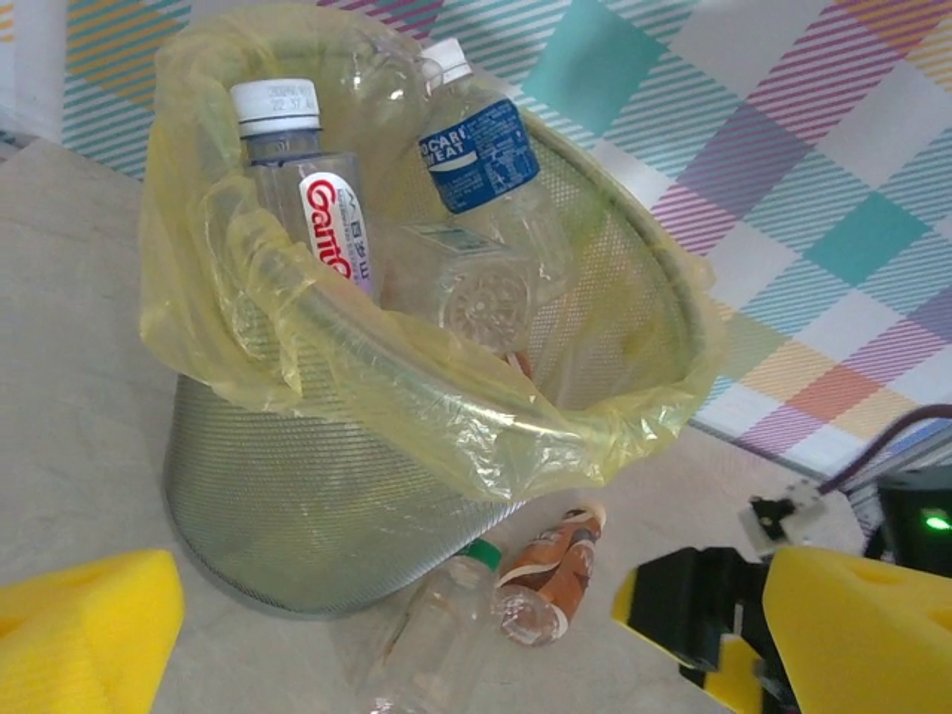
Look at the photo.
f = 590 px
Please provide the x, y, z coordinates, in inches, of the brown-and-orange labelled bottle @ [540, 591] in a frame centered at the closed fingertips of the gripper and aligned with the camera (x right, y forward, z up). 2.0, 12.8, -5.2
